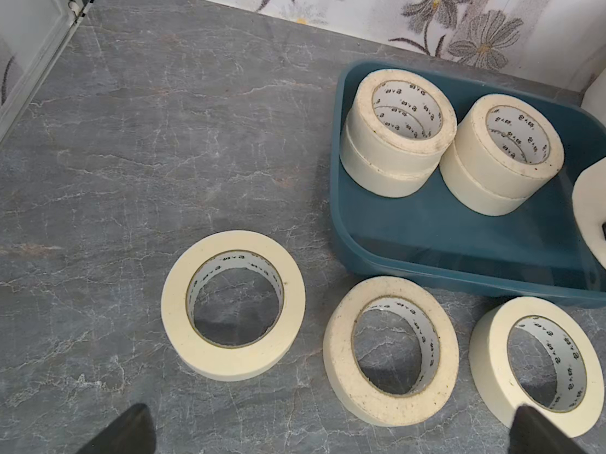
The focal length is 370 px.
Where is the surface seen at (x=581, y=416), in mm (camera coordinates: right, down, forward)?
(243, 155, 306)

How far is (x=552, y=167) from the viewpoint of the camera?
0.373m

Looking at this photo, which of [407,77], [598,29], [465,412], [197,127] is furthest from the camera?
[598,29]

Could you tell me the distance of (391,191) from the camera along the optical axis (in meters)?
0.407

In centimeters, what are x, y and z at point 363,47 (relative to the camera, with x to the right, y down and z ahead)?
(9.4, -25.5, 54.3)

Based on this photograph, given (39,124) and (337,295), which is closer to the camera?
(337,295)

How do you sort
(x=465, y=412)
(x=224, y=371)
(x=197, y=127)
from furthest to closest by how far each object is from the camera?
(x=197, y=127) > (x=465, y=412) > (x=224, y=371)

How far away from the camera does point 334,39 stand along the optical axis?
21.33 inches

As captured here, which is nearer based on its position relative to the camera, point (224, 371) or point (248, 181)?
point (224, 371)

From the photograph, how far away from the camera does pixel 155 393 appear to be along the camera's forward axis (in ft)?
1.001

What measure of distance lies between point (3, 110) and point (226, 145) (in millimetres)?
266

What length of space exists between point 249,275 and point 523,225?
0.333 m

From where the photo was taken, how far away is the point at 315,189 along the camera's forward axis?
16.33 inches

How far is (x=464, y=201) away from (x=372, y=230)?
12.6 centimetres

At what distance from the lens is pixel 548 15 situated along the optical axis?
0.505m

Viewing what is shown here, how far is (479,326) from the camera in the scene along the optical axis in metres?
0.354

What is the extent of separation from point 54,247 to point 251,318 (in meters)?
0.186

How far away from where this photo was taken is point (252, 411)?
0.308 metres

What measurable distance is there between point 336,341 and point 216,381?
105 mm

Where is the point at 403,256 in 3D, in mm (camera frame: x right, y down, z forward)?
(110, 29, 388)

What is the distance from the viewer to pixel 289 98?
47.1 cm

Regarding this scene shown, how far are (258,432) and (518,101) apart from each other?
0.428 m
